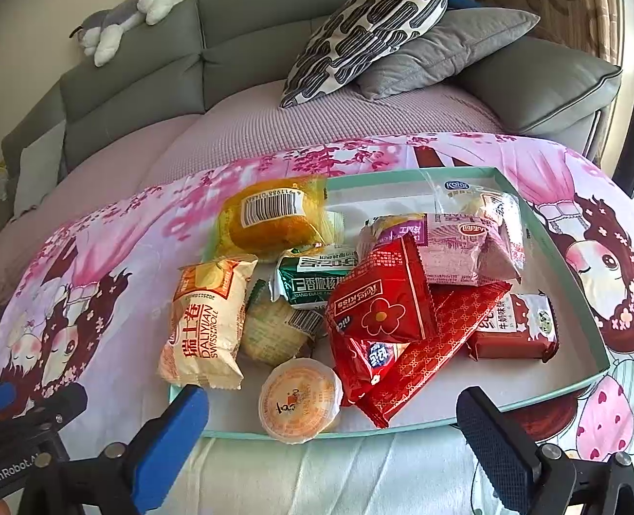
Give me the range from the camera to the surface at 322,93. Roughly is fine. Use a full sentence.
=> The camera is separated from the surface at 322,93 by 52 centimetres.
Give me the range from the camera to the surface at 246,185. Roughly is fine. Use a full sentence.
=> The camera is separated from the surface at 246,185 by 38 centimetres.
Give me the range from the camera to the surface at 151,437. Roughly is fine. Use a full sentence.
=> The camera is separated from the surface at 151,437 by 7 centimetres.
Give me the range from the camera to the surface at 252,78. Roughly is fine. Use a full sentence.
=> The camera is separated from the surface at 252,78 by 84 centimetres.
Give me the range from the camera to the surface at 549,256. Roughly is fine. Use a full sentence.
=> The camera is separated from the surface at 549,256 by 19 centimetres.
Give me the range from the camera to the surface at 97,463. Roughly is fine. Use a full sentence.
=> The camera is separated from the surface at 97,463 by 5 centimetres.
